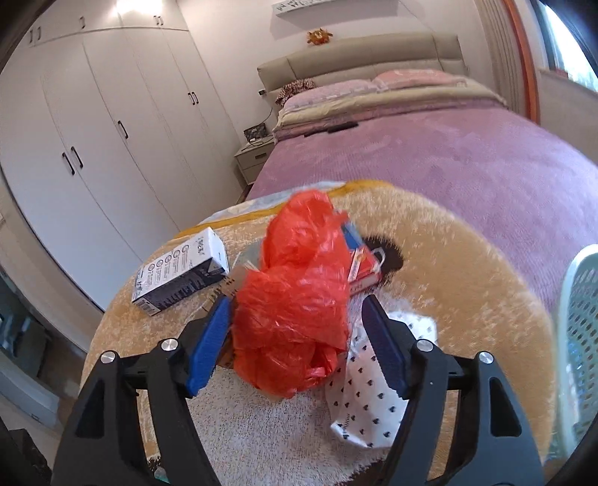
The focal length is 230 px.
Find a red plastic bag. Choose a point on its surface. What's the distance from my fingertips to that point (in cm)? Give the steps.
Where the fingertips would meet: at (300, 306), depth: about 12.9 cm
Red plastic bag: at (289, 329), depth: about 11.1 cm
Forward = object depth - fingertip depth = 11.1 - 12.9 = -1.8 cm
Right of the fingertips: about -0.5 cm
Down from the fingertips: about 0.8 cm
Distance = sqrt(forward^2 + right^2 + down^2) = sqrt((-1.8)^2 + (-0.5)^2 + 0.8^2) = 2.0 cm
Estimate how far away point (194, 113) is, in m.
1.494
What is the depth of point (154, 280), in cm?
23.8
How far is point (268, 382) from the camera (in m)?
0.114
